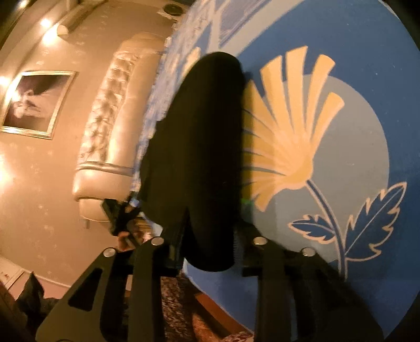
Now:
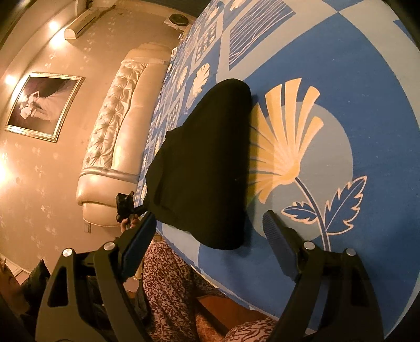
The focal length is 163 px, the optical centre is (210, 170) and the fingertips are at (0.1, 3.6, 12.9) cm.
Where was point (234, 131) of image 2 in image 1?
[221, 115]
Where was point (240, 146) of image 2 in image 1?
[230, 135]
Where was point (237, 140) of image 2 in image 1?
[225, 126]
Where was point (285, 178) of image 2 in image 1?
[292, 180]
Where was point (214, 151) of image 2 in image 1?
[194, 142]
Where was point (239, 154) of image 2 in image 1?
[231, 145]
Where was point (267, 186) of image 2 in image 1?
[267, 189]
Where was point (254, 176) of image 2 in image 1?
[249, 174]
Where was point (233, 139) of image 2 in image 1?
[219, 124]
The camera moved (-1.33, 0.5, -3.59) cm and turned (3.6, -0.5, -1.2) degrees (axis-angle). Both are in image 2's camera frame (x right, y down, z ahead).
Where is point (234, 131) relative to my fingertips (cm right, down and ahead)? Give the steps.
In image 1: (221, 115)
Lens distortion: too large to triangulate
Estimated depth: about 15.4 cm
Right of the camera: about 2.4 cm
Down from the camera: about -3.8 cm
Offset = (right, down, depth) - fingertips = (2.4, -3.8, 15.4) - (0.1, 3.6, 12.9) = (2.3, -7.4, 2.5) cm
Would the fingertips close on that exact spot? no
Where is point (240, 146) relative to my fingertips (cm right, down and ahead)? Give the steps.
In image 1: (230, 135)
Lens distortion: small
Corrected for the turn = (230, 135) rotated by (-3.6, 0.5, 1.2) degrees = (232, 146)
Disparity in x = 232 - 240 = -8 px, too small to triangulate
Estimated depth: about 15.4 cm
Right of the camera = (x - centre x) * depth / focal length = (240 - 210) * 15.4 / 163 = 2.8 cm
Down from the camera = (y - centre y) * depth / focal length = (146 - 170) * 15.4 / 163 = -2.3 cm
Offset = (right, down, depth) - fingertips = (2.8, -2.3, 15.4) - (0.1, 3.6, 12.9) = (2.7, -5.9, 2.5) cm
Would the fingertips close on that exact spot? no
